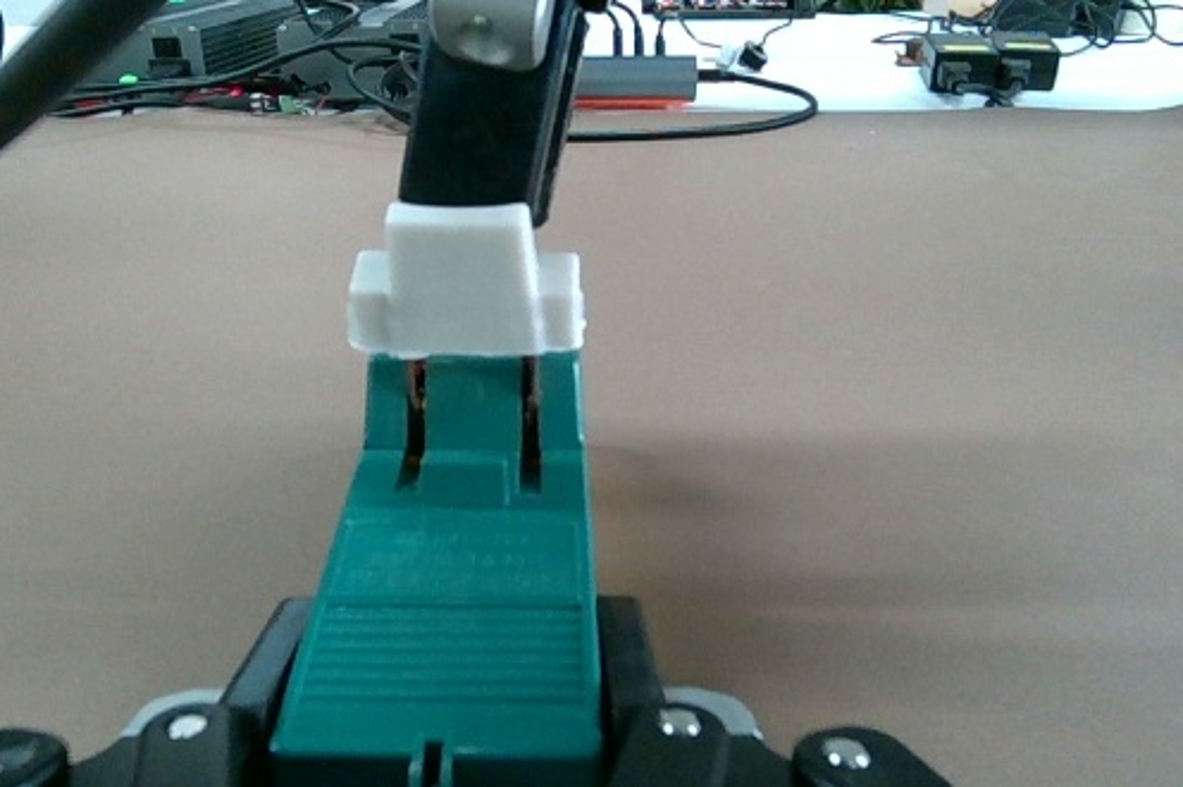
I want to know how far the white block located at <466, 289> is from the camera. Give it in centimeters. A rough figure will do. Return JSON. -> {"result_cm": 15}
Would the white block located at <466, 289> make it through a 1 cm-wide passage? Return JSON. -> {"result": false}
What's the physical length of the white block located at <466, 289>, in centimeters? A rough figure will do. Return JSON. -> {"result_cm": 4}
